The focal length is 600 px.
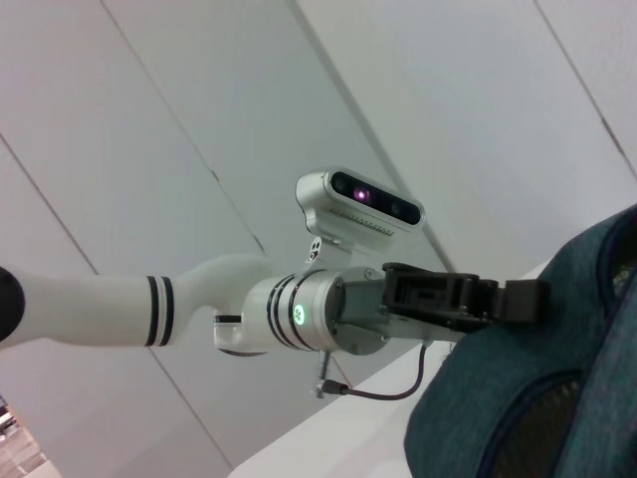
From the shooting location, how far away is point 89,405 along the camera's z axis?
154.2 cm

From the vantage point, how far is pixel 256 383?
157.7 centimetres

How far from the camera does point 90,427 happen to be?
1.549m

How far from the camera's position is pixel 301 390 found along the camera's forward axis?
5.206ft

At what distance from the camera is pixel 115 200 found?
4.941 ft

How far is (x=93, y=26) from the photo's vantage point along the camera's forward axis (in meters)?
1.465

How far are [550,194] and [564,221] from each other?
45mm

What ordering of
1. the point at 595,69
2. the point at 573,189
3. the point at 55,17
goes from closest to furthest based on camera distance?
the point at 595,69, the point at 573,189, the point at 55,17

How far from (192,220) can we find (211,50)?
42.2cm

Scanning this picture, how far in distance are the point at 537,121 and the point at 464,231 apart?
0.570 metres

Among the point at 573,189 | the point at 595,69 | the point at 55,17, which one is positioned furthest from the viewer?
the point at 55,17

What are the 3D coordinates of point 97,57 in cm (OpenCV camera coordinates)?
(-55.2, -44.7, 147.2)

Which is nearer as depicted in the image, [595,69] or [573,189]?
[595,69]

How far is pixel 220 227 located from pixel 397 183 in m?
0.465

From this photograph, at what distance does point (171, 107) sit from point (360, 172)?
497mm

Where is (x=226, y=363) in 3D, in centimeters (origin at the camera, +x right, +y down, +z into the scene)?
(-25.6, 31.7, 156.6)

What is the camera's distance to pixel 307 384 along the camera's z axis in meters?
1.585

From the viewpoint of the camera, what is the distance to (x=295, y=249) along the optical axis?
1.547m

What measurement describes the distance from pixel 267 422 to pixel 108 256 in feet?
1.940

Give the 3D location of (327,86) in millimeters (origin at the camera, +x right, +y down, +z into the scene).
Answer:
(7, -389, 1509)

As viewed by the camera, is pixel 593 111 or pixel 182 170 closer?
pixel 593 111

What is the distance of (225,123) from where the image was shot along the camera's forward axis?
59.32 inches

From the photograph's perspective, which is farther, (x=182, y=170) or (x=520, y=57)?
(x=182, y=170)
